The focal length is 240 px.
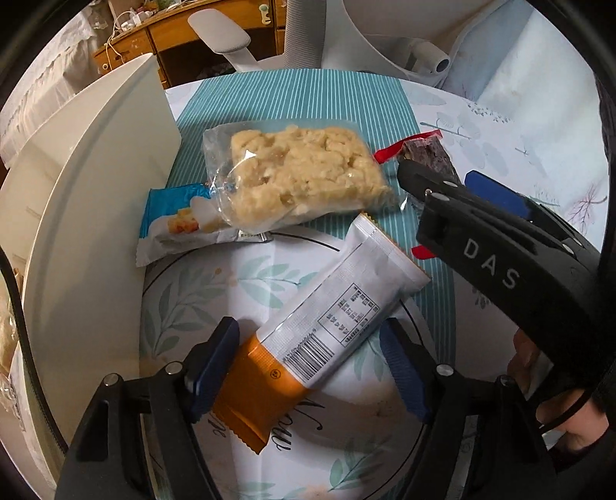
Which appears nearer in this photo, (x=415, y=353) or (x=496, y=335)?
(x=415, y=353)

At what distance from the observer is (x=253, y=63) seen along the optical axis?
0.266m

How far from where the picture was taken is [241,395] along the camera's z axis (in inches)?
3.70

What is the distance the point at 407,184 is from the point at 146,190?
0.156 metres

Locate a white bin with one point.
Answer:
[88,239]

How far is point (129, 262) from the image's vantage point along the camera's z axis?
0.110 meters

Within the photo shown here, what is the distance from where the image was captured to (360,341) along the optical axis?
0.359ft

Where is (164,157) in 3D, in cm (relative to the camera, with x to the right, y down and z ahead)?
(-10.4, -7.6, 13.9)

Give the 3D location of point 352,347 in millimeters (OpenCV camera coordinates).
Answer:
(22, 42, 108)

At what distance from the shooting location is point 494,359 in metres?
0.109

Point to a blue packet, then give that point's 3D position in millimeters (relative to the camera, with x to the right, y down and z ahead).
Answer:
(177, 222), at (-66, -19, 107)

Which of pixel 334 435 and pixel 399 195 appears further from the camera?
pixel 399 195

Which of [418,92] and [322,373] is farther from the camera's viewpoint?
[418,92]

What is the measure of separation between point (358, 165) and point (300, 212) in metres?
0.044

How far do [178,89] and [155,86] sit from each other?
0.135m

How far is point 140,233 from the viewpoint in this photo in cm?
10.8

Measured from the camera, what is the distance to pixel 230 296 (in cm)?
12.3

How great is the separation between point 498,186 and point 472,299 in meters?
0.080

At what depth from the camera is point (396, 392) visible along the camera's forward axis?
0.106m
